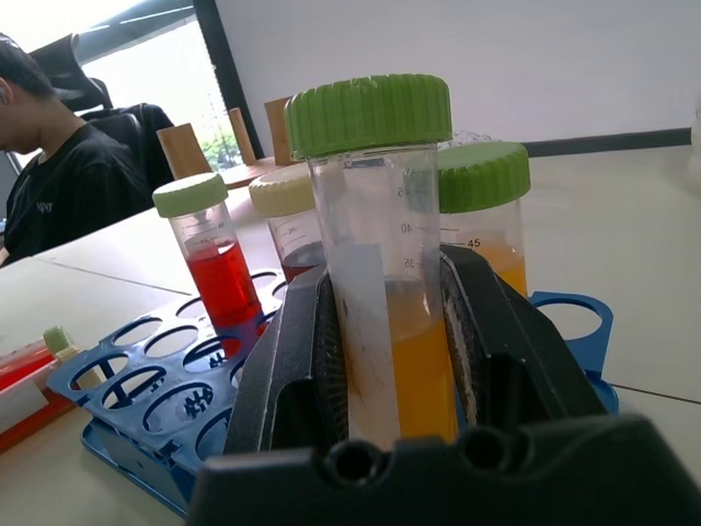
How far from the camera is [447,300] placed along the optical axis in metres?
0.089

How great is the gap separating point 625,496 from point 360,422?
53 millimetres

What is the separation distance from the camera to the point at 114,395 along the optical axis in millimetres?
201

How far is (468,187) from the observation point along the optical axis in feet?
0.338

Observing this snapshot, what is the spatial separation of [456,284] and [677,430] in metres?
0.140

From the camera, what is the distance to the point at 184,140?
0.625m

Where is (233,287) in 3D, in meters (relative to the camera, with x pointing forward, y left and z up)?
(0.223, 0.057, -0.014)

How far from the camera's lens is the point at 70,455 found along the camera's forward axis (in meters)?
0.219

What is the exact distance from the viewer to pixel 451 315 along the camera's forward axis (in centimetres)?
8.5

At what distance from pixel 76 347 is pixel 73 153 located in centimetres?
79.9

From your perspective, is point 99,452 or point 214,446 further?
point 99,452

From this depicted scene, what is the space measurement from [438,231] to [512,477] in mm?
51

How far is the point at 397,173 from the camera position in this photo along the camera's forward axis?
0.260 feet

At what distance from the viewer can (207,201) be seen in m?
0.206

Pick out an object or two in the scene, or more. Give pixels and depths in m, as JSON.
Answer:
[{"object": "yellow tube", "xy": [385, 275], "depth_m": 0.085}]

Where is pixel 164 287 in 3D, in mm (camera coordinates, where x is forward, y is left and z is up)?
(426, 178, -27)

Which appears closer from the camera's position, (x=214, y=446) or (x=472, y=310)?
(x=472, y=310)

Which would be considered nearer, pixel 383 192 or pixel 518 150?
pixel 383 192
